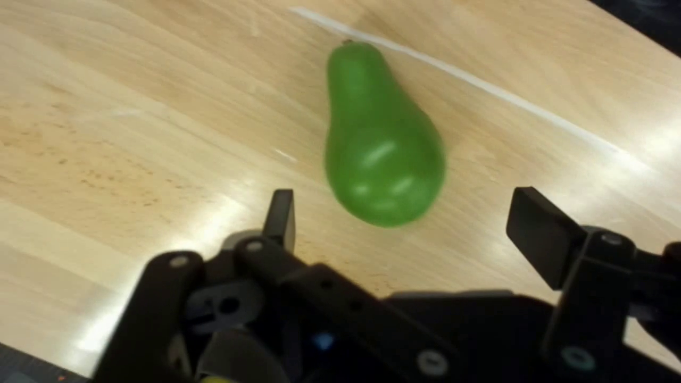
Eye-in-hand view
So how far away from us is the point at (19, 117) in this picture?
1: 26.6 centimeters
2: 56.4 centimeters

1

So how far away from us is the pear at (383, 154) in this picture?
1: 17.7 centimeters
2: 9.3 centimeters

1

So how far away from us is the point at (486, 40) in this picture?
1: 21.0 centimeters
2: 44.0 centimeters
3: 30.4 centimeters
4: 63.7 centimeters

1

